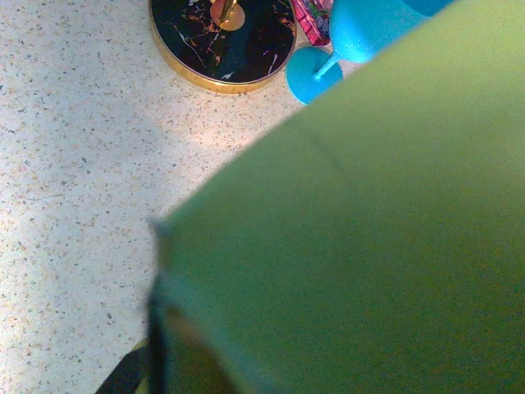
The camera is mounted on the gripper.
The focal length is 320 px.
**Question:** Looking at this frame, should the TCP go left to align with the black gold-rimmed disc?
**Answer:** Yes.

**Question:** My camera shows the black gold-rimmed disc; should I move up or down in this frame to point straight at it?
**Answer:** Up.

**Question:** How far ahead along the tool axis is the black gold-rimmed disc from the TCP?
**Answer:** 28.9 cm.

